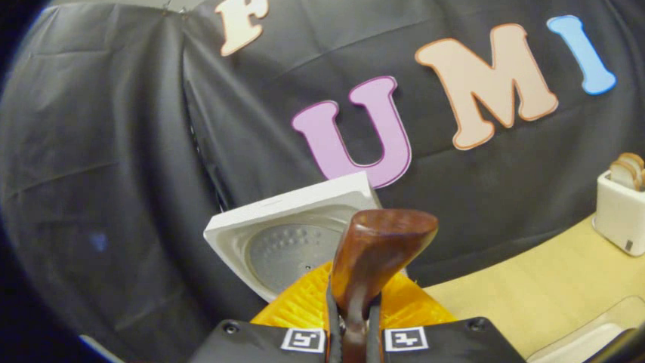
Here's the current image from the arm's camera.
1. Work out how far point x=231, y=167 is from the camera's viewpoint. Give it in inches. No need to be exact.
24 inches.
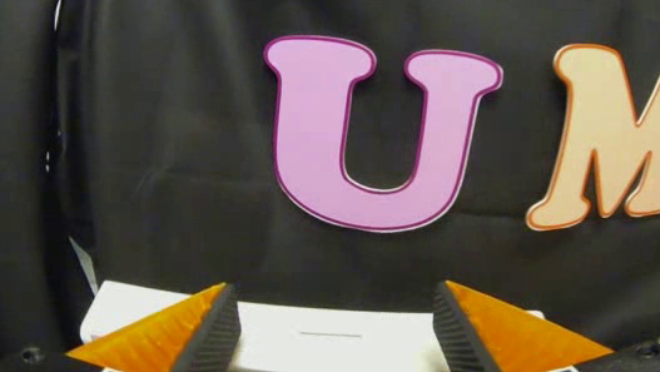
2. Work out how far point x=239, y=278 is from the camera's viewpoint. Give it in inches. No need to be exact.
22 inches.
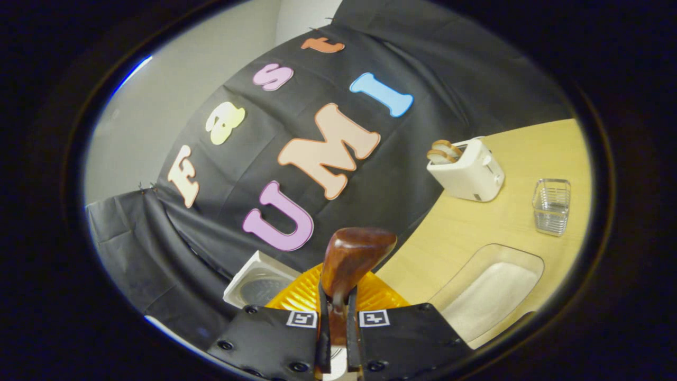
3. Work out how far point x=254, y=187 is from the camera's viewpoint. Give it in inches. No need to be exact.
25 inches.
